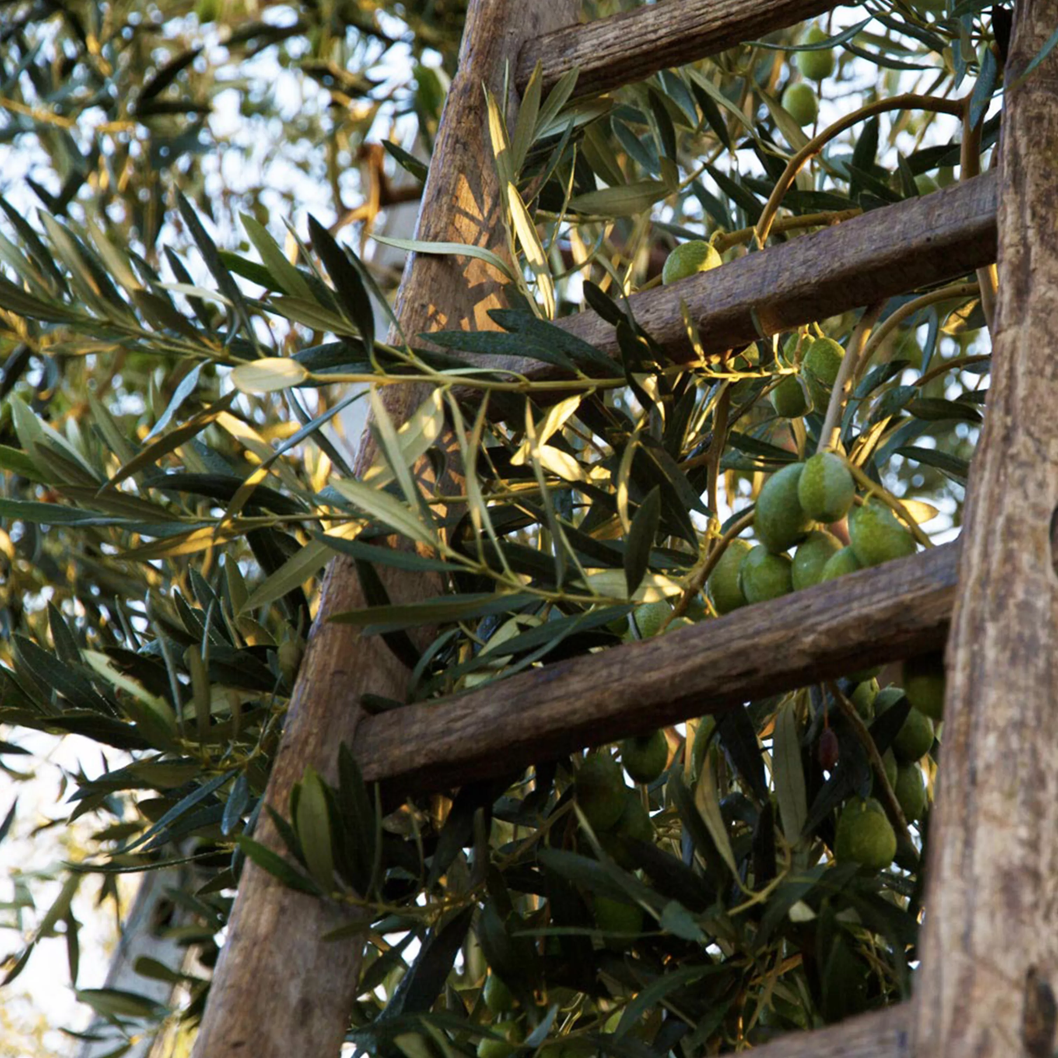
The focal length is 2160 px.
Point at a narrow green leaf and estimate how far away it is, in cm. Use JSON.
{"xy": [434, 611], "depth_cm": 66.8}
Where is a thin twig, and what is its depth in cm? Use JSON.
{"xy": [879, 774], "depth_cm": 71.6}
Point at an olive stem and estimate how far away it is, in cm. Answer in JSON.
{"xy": [967, 174], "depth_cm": 78.9}
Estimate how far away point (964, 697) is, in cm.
58.5
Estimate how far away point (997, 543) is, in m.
0.607
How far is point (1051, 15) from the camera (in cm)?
75.7
